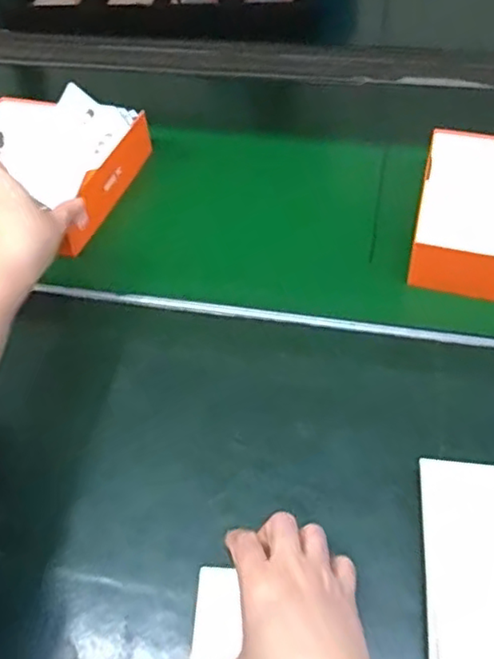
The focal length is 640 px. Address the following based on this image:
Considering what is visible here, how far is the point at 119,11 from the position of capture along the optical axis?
36.31 inches

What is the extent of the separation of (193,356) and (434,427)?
19.4cm

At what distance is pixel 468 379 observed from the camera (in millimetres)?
498

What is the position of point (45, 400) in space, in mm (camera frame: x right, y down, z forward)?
(-153, 51, 507)

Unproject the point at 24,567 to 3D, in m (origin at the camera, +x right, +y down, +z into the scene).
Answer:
(-0.145, 0.152, 0.451)

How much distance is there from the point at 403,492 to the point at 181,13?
785 mm

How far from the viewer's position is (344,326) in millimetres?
542

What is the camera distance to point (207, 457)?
484mm

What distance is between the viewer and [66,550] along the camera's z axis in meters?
0.455

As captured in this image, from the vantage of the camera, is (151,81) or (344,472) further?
(151,81)

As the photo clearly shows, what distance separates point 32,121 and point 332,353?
42.2cm

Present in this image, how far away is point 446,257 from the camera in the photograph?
0.524 metres

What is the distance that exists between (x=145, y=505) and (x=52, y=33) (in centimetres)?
77.0

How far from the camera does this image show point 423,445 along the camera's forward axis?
0.458 metres

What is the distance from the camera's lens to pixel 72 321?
0.549 meters

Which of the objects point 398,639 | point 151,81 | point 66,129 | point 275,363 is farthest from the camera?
point 151,81

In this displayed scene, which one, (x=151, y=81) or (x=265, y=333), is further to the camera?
(x=151, y=81)

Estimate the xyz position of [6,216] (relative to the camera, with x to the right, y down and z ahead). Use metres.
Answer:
(-0.181, -0.087, 0.477)

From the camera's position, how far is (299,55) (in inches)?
33.33

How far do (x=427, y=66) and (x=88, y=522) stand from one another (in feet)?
2.284

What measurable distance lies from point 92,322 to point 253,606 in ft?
0.890

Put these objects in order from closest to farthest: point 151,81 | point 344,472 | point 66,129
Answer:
point 344,472
point 66,129
point 151,81

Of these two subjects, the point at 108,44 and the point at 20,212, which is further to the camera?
the point at 108,44
